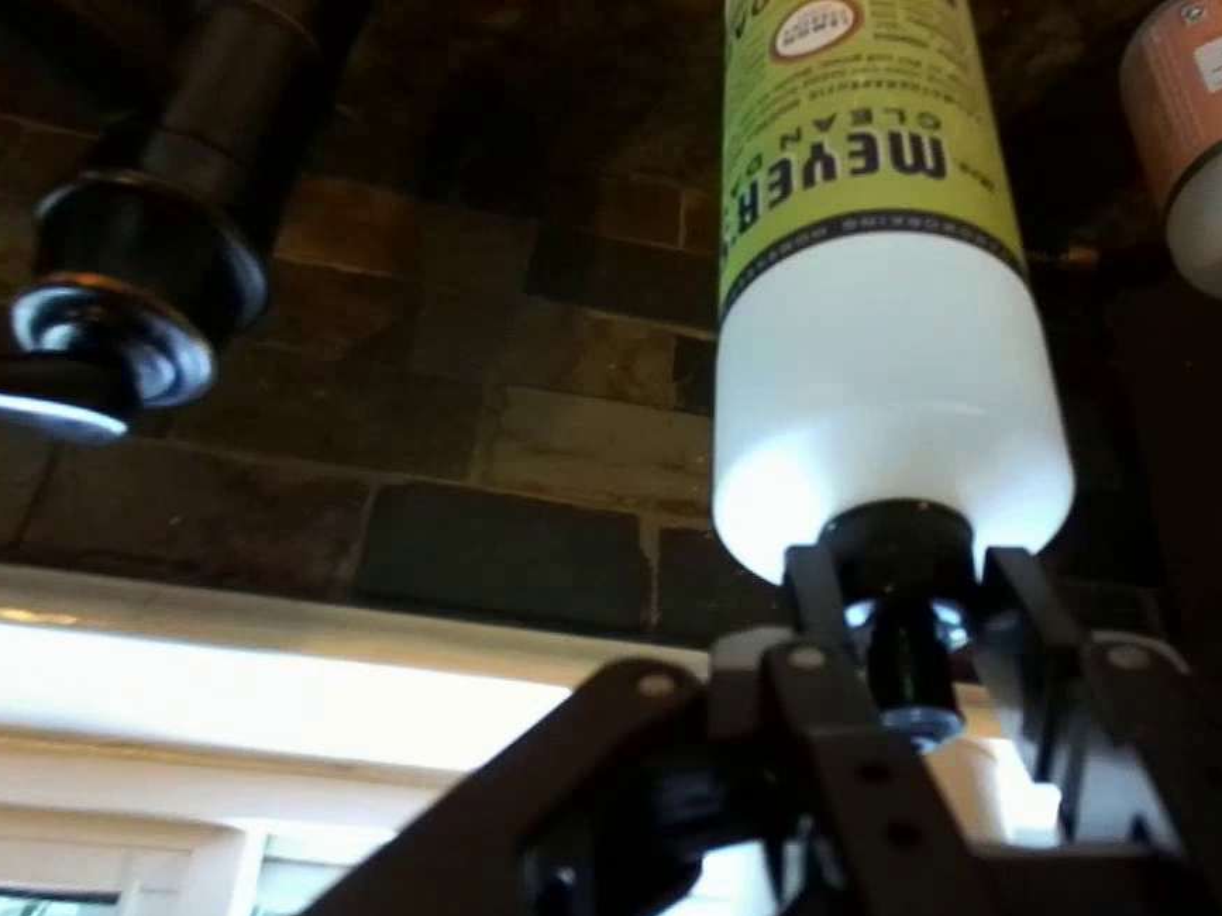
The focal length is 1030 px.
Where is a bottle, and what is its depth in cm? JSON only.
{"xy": [885, 403], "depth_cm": 16.4}
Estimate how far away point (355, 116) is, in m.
0.458
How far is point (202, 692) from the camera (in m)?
0.324
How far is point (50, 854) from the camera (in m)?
0.359
